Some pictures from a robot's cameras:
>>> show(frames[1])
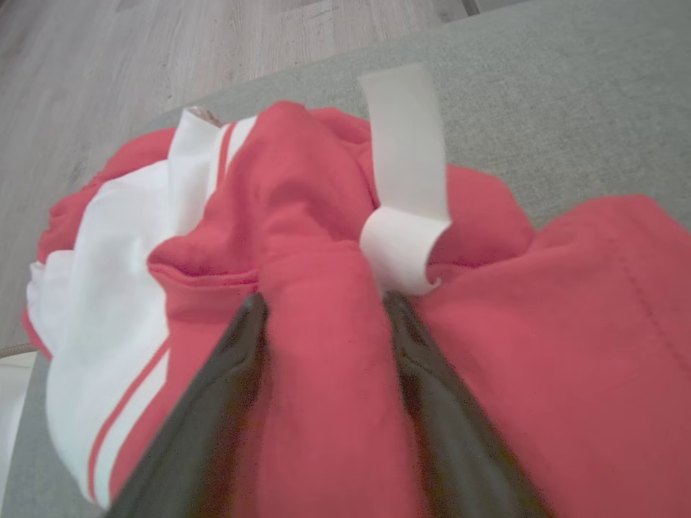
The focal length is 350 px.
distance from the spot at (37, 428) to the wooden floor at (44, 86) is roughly 1314 mm
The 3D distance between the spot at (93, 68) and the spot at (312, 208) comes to 1275 mm.
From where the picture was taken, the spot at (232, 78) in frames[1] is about 838 mm away.
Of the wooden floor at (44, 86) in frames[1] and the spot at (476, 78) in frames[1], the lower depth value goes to the spot at (476, 78) in frames[1].
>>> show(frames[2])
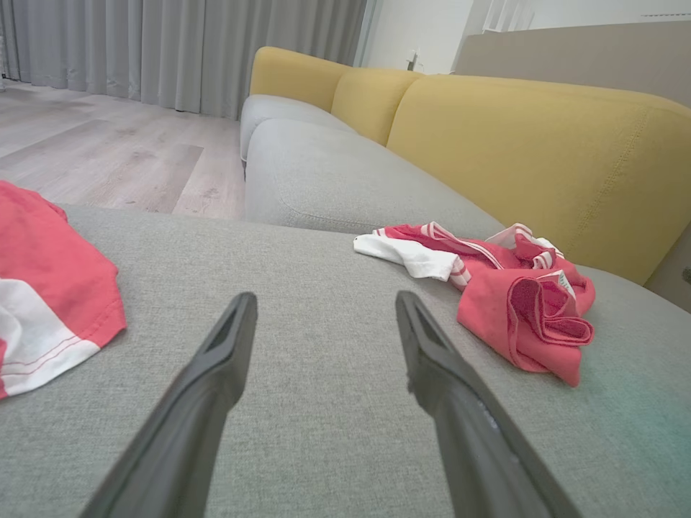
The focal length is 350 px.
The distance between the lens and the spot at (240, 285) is 274 mm.
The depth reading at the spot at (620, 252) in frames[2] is 763 mm.
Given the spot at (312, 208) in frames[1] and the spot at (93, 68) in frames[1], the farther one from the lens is the spot at (93, 68) in frames[1].
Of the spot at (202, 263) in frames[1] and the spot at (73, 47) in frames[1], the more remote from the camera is the spot at (73, 47) in frames[1].
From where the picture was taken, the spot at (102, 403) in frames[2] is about 162 mm away.
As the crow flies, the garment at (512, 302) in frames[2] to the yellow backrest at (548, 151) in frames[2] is 696 mm.
